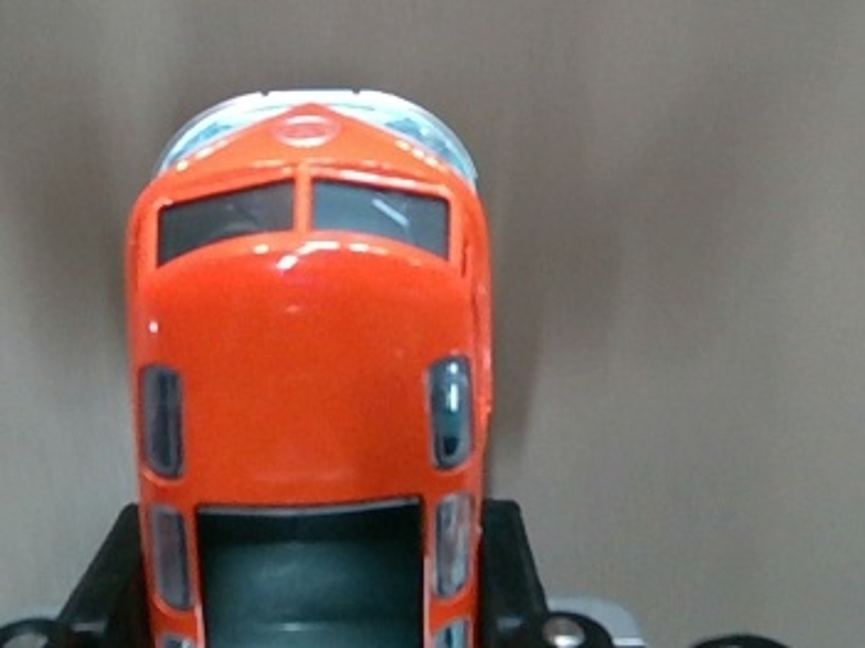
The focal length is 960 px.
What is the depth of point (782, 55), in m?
0.157
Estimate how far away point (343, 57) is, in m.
0.153
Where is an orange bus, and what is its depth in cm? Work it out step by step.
Location: (306, 230)
Edges: (140, 435), (487, 428)
Size in the image = √((487 - 140)² + (435 - 428)²) = 347 px
Physical size ≈ 4.3 cm
Depth = focal length × physical size / size in the image = 960 × 4.3 / 347 = 11.9 cm
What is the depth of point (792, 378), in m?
0.170
